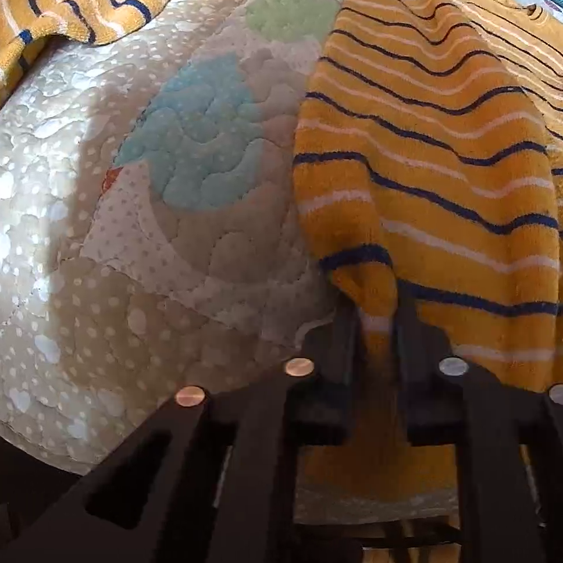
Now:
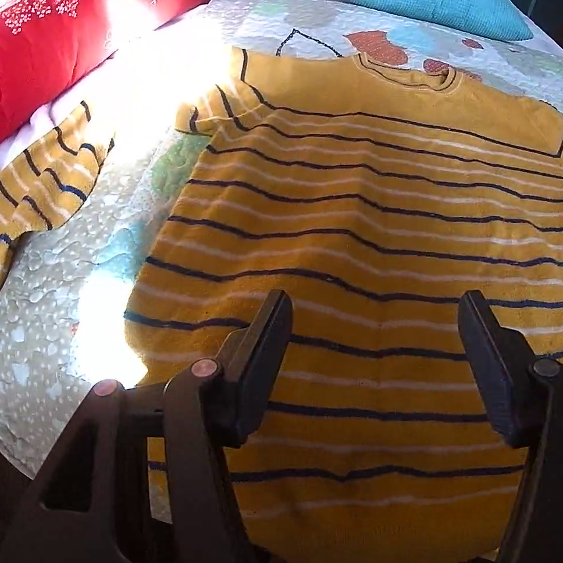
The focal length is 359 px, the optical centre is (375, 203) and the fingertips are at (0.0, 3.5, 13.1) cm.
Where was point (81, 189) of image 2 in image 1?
[147, 7]
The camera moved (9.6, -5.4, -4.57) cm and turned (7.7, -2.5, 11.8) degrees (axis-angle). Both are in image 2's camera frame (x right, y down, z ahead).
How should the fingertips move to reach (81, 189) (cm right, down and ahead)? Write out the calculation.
In image 1: (147, 7)
Lens distortion: too large to triangulate
Depth ≈ 22.1 cm
Right of the camera ≈ -24.3 cm
Down from the camera ≈ -1.1 cm
Offset = (right, down, depth) − fingertips = (-24.3, -1.1, 22.1) − (0.0, 3.5, 13.1) = (-24.3, -4.6, 9.0) cm
Between the fingers? no
